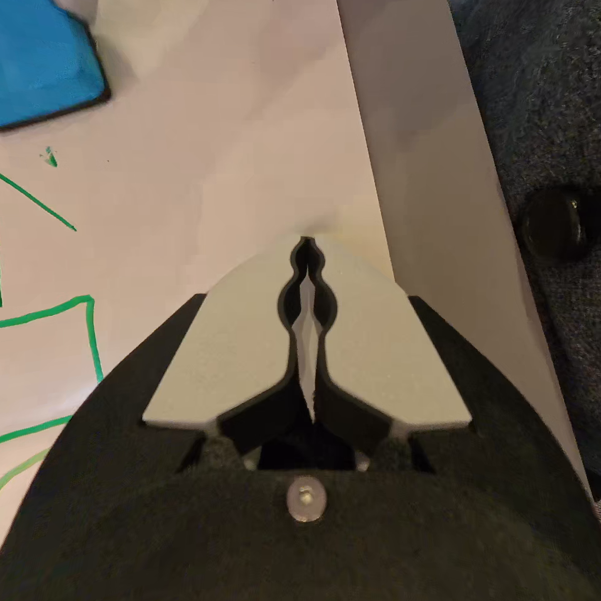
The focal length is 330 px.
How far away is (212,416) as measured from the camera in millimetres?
67

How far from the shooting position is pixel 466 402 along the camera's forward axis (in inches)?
2.68

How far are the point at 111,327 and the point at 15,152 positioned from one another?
82mm

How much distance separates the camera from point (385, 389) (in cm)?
7.1

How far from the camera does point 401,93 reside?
0.490 feet

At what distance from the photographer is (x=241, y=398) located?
0.069m

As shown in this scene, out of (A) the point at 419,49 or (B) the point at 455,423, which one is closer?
(B) the point at 455,423

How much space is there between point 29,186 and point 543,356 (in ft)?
0.795

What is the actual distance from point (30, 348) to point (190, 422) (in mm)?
116

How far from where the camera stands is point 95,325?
142 millimetres

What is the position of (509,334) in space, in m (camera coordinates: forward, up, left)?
(0.162, -0.015, -0.101)

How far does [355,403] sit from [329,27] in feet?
0.543

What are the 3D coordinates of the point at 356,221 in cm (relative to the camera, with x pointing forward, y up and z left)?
(15.1, 3.7, -2.6)

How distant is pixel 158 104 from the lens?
0.455ft

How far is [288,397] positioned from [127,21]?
17.0 centimetres

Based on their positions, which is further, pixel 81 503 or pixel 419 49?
pixel 419 49

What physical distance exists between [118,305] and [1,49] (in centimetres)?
10.0

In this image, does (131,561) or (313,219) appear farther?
(313,219)

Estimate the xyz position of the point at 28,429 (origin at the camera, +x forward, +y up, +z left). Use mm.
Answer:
(142, -50, 109)

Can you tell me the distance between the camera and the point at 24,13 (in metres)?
0.112

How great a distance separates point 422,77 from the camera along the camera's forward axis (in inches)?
5.91
